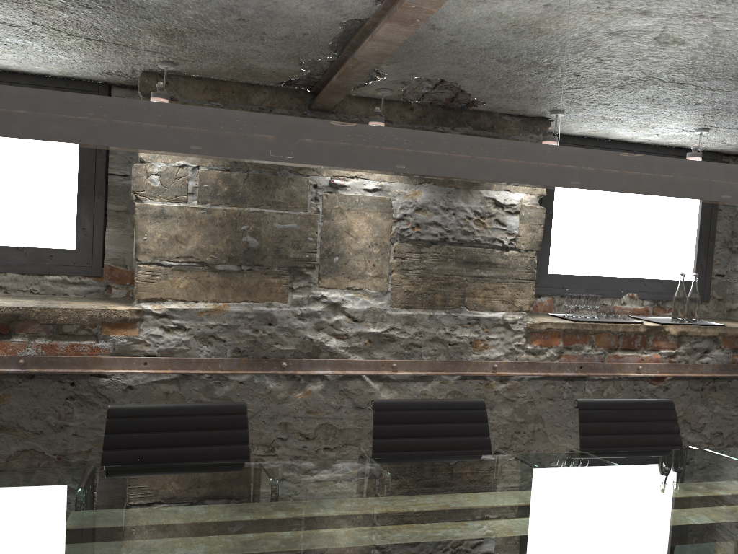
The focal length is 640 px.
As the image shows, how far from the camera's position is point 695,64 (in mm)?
2293

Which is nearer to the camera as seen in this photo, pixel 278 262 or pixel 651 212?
pixel 278 262

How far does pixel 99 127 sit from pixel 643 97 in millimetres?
2328

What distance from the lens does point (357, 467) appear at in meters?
2.08

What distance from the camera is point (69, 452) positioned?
9.55 ft

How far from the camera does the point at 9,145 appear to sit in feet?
10.2

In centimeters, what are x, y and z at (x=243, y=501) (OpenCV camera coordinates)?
(-35, 62, 177)

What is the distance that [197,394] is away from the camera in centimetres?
304

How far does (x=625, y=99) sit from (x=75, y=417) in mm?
2871

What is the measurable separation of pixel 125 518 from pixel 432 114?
236 centimetres

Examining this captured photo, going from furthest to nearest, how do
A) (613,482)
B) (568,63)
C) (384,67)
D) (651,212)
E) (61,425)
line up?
(651,212) > (61,425) > (384,67) > (568,63) > (613,482)

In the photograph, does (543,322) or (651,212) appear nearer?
(543,322)

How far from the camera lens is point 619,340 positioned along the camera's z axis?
3596mm

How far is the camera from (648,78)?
2.51 metres

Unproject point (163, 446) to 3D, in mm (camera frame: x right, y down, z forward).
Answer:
(-700, 577, 2182)

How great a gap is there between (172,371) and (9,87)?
69.9 inches

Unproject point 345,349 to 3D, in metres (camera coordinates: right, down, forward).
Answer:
(-0.12, 0.36, 3.20)

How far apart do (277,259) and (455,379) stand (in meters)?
1.13

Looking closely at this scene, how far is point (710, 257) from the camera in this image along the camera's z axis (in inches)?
164

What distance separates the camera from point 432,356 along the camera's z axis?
3321 millimetres

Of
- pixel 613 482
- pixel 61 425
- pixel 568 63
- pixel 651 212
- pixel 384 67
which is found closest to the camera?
pixel 613 482

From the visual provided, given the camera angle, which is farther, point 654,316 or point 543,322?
point 654,316

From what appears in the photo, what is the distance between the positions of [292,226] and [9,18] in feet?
4.59
